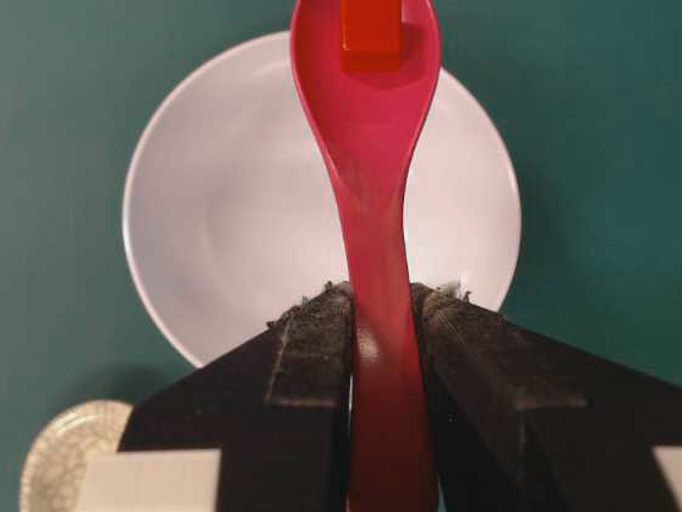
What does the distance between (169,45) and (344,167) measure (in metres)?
0.257

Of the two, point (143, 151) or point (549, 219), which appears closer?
point (143, 151)

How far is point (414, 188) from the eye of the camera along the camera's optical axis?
1.162 ft

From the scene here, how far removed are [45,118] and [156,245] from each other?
110mm

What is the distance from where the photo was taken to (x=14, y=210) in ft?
1.182

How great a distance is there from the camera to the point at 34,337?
348 millimetres

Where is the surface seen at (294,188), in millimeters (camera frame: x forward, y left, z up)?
(358, 21, 31)

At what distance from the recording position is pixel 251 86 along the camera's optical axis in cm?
33.3

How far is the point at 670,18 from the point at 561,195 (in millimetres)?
112

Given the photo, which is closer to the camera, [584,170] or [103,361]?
[103,361]

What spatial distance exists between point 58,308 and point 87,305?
0.013 metres

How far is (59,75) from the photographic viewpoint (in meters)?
0.377

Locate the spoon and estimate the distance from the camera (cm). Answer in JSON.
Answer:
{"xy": [376, 208], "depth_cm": 15.4}

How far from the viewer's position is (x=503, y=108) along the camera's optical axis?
387 mm

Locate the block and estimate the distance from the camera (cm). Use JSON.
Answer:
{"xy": [371, 22], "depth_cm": 15.4}

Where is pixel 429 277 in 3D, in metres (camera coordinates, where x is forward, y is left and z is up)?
(0.341, -0.038, -0.009)

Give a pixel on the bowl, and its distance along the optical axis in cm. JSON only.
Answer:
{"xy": [224, 208], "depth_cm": 34.7}

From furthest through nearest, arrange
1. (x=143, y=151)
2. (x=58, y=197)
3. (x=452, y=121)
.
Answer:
(x=58, y=197)
(x=452, y=121)
(x=143, y=151)

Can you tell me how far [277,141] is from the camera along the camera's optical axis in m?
0.356

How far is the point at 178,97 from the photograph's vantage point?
31.0 cm
